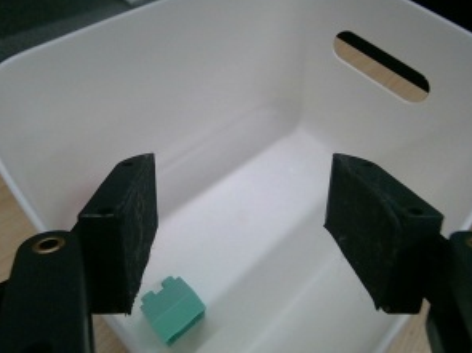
Edge to edge, how wide is the teal block at (173, 307)? Reply in plain English. Approximately 0.031 m.
Need the closer of the teal block at (173, 307) and the white bin at (205, 80) to the camera. Reply in plain English. It looks like the teal block is nearer.
